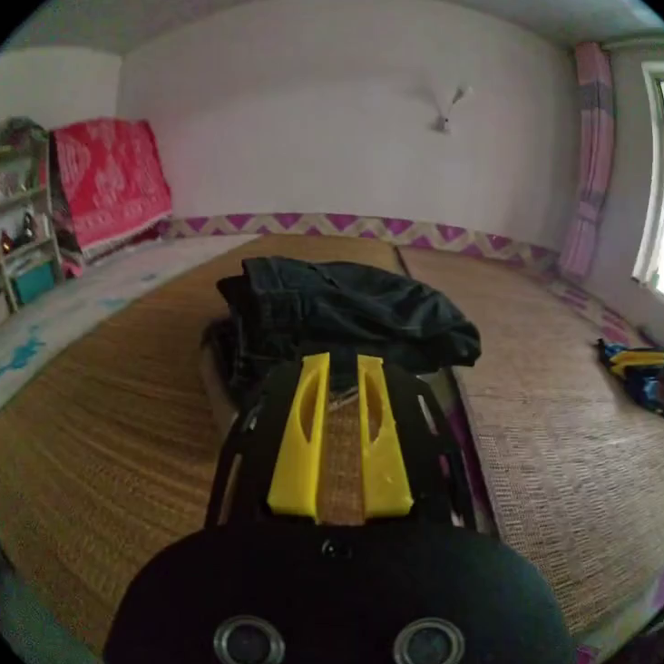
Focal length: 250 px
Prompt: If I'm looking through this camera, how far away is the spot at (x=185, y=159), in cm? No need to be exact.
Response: 171

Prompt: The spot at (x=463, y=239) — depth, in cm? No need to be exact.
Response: 184

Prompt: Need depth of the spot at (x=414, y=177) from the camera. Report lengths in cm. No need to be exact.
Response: 167

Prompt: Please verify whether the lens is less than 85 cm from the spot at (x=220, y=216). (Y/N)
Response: N

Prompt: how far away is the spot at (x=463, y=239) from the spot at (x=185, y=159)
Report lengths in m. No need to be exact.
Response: 2.42

